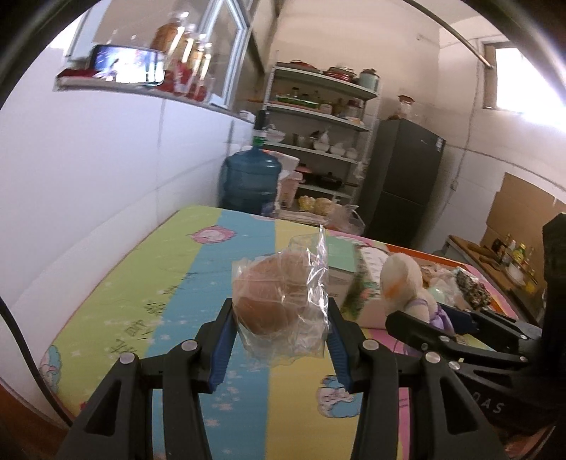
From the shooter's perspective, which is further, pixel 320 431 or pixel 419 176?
pixel 419 176

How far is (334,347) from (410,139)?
80.71 inches

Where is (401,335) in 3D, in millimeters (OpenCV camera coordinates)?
(81, 59, 121)

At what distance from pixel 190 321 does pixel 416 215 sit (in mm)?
2217

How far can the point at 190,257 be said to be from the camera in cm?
32.6

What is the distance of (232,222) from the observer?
459mm

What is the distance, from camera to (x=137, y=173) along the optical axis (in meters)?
0.301

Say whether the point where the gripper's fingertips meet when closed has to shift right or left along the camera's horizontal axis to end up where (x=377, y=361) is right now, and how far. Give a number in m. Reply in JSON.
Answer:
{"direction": "right", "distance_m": 0.035}

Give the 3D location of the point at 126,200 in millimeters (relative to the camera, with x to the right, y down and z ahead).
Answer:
(-254, -77, 287)

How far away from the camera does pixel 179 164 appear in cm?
46.8

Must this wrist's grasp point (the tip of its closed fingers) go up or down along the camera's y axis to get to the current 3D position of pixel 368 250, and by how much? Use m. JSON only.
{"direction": "up", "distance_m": 0.030}

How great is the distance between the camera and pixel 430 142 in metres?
1.452

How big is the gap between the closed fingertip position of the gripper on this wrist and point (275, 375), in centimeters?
10.6

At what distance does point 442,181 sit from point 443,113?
0.858m

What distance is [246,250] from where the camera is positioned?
1.228ft

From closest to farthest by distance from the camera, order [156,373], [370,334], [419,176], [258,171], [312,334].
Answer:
[156,373] < [312,334] < [370,334] < [258,171] < [419,176]

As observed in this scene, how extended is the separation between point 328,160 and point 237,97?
3.611 ft

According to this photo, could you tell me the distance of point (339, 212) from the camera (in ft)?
3.666

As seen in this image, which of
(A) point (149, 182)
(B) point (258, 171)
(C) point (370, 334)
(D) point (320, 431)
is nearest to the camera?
(D) point (320, 431)

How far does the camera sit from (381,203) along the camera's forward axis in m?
1.825

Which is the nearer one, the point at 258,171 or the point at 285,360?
the point at 285,360

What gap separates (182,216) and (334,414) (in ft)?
1.511

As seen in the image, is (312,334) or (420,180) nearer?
(312,334)

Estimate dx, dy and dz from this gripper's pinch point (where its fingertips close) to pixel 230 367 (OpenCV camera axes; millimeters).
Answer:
(-49, 82, 53)

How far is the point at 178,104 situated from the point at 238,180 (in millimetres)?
571

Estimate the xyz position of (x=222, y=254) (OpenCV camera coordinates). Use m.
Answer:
(-0.096, 0.012, 0.352)

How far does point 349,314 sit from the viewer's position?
0.273m
